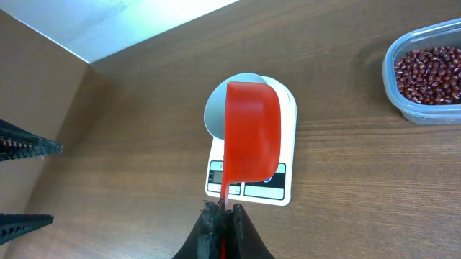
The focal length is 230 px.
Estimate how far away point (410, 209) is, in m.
0.278
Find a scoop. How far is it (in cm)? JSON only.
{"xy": [252, 114], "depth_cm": 9.7}
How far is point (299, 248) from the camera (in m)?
0.321
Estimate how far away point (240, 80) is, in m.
0.394
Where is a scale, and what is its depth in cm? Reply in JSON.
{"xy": [269, 191], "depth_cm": 35.8}
